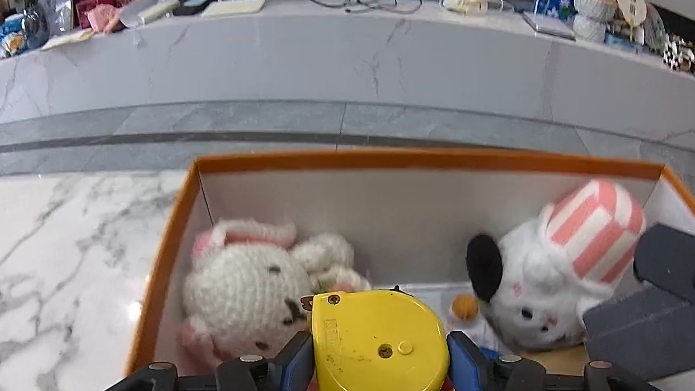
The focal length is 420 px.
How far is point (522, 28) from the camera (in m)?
1.078
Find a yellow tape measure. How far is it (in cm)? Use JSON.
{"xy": [378, 357], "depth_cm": 12.5}
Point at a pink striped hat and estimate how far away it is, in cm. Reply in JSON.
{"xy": [596, 229], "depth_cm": 18.6}
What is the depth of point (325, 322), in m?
0.131
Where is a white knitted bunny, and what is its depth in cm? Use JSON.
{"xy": [245, 288], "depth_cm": 15.8}
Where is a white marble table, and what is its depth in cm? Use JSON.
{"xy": [45, 260], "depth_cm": 27.2}
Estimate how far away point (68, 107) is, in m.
1.179
